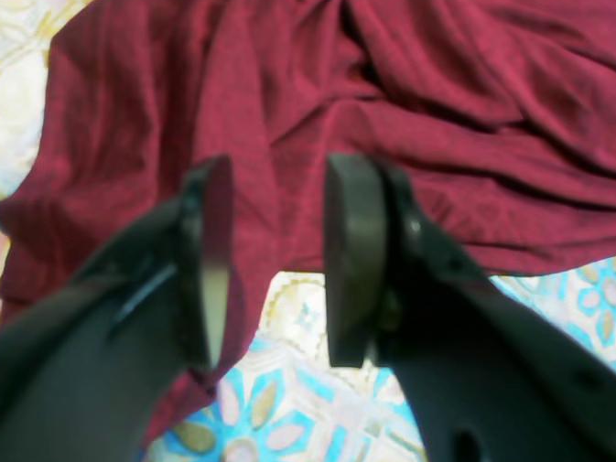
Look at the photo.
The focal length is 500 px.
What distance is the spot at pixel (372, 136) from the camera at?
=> 239mm.
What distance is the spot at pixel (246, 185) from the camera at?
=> 198mm.
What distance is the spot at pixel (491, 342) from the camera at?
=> 69mm.
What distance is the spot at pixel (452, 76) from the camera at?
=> 254mm.
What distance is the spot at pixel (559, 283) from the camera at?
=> 281mm.
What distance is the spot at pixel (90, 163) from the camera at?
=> 190mm.
